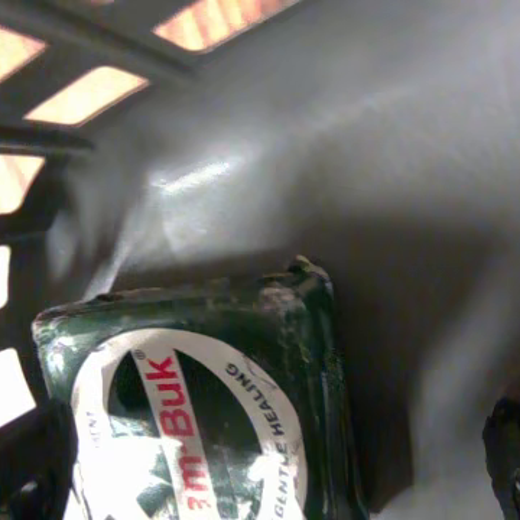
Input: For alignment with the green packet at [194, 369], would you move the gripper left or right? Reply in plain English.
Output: The side of the gripper that the green packet at [194, 369] is on is the left.
